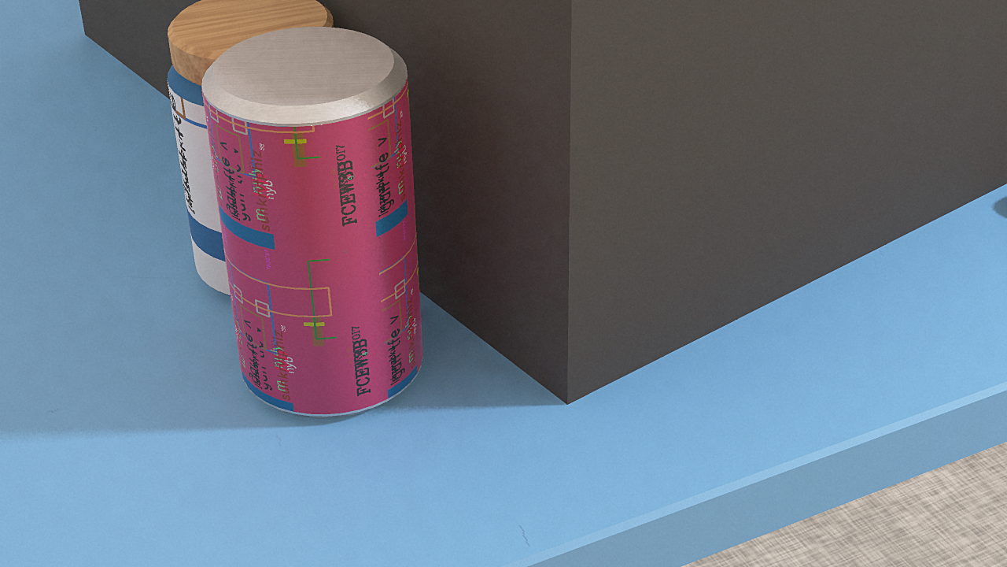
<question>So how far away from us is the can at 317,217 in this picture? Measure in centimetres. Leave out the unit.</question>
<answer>48.3</answer>
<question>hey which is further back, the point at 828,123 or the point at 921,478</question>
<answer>point at 921,478</answer>
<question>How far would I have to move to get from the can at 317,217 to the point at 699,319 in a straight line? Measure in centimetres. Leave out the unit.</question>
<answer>15.8</answer>
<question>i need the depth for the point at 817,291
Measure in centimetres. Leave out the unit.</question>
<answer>59.4</answer>
